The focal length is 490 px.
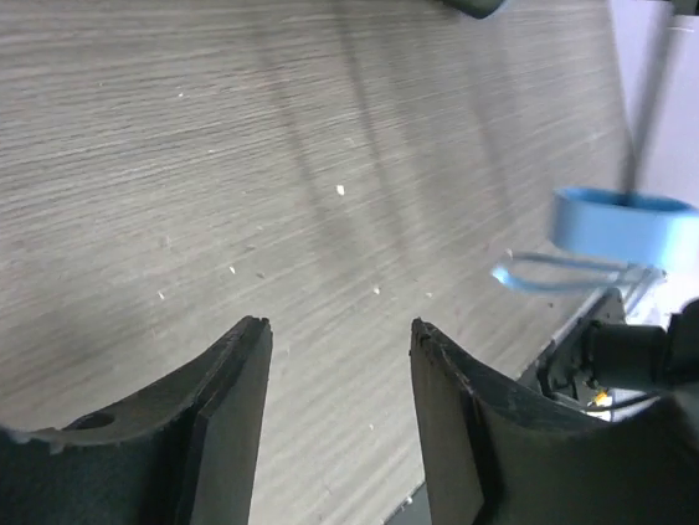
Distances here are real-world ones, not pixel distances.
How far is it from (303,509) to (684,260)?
20.7cm

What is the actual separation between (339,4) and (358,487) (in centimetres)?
27.1

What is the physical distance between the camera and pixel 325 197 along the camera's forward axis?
0.860 ft

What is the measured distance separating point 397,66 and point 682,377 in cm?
33.5

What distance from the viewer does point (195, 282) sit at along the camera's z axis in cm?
20.8

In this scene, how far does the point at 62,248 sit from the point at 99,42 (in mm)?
81

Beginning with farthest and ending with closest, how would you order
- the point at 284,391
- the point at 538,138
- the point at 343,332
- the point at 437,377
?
the point at 538,138 → the point at 343,332 → the point at 284,391 → the point at 437,377

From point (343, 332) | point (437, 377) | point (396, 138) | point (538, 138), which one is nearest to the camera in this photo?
point (437, 377)

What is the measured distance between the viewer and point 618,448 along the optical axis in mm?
43

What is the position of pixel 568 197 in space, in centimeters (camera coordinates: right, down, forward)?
(9.8, -2.9, 21.7)

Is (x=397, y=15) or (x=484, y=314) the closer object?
(x=397, y=15)

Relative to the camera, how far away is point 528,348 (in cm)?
41.1

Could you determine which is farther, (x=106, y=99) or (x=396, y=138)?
(x=396, y=138)

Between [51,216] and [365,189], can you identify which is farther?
[365,189]

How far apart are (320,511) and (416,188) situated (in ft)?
0.651

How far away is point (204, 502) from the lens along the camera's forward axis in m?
0.083

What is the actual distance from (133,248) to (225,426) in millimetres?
118

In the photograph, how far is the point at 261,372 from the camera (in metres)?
0.141

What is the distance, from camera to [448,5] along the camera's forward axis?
0.344 metres

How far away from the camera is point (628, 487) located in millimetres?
43

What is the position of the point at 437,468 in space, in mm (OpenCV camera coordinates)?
(20, 47, 111)

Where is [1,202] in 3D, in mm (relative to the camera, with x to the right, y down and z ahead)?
(-117, -20, 162)

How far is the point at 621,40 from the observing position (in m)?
0.603
